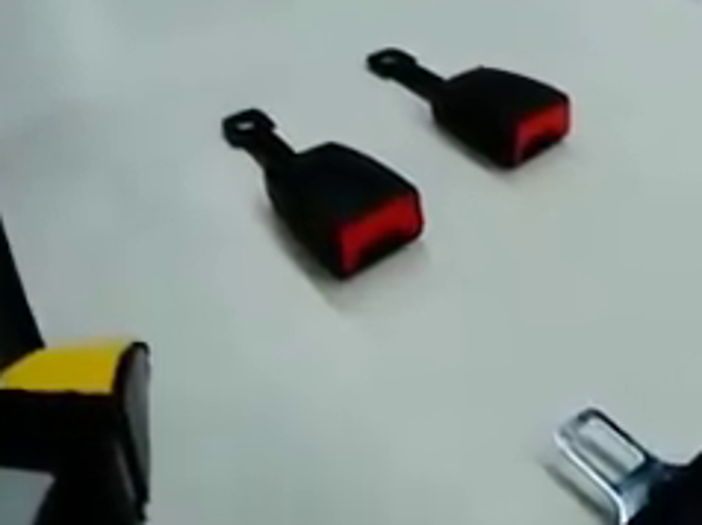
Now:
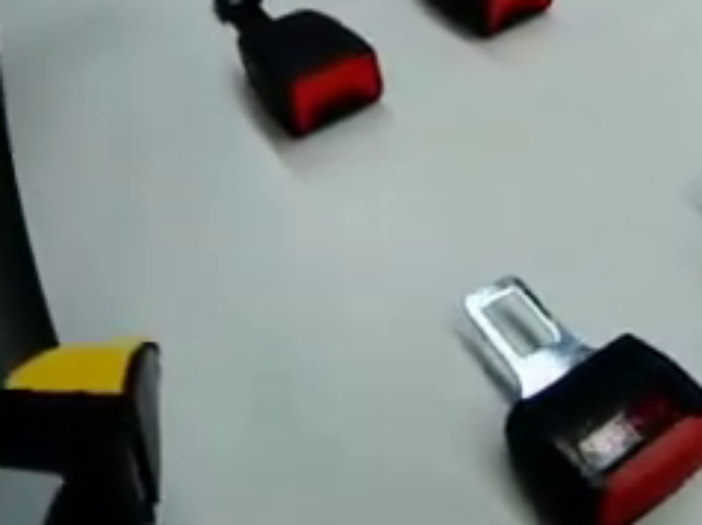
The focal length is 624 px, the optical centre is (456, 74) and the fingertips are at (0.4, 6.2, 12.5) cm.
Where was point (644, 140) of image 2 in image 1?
[675, 264]
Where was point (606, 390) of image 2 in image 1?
out of view
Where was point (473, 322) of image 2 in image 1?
[564, 455]
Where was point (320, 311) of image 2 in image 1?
[402, 453]
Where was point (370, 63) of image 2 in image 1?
[413, 203]
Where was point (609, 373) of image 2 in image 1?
[701, 486]
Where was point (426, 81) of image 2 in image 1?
[457, 213]
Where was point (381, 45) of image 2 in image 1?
[419, 182]
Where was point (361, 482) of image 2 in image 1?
out of view
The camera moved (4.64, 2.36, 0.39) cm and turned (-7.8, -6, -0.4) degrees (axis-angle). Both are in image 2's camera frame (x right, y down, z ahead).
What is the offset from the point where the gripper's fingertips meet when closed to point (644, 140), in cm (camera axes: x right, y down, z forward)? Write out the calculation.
Match in image 1: (675, 264)
Lens distortion: too large to triangulate
Depth ≈ 25.7 cm
Right of the camera ≈ 8.0 cm
Down from the camera ≈ 2.8 cm
Offset = (right, down, depth) - fingertips = (8.0, 2.8, 25.7) - (0.4, 6.2, 12.5) = (7.6, -3.4, 13.2) cm
Between the fingers? no
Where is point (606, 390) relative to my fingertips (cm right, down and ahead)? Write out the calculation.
Match in image 1: out of view, so can't triangulate
Depth ≈ 14.1 cm
Right of the camera ≈ 3.8 cm
Down from the camera ≈ 8.1 cm
Offset = (right, down, depth) - fingertips = (3.8, 8.1, 14.1) - (0.4, 6.2, 12.5) = (3.4, 1.9, 1.6) cm
Between the fingers? no
